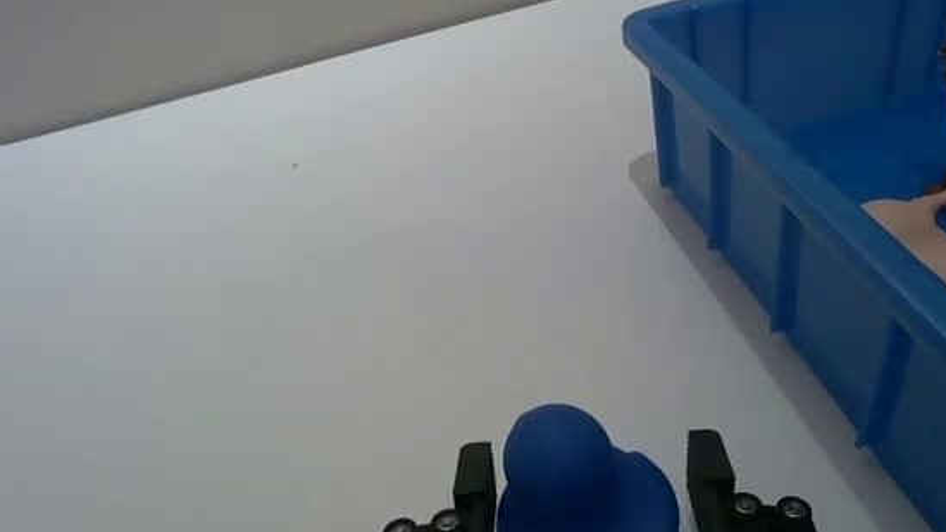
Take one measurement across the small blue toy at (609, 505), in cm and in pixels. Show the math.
Physical span ≈ 4.4 cm
Opposite edges: (498, 505), (678, 505)
Span in the image = 678 - 498 = 180 px
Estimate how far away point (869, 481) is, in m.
0.186
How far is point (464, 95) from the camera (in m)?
0.363
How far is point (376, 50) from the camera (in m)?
0.416
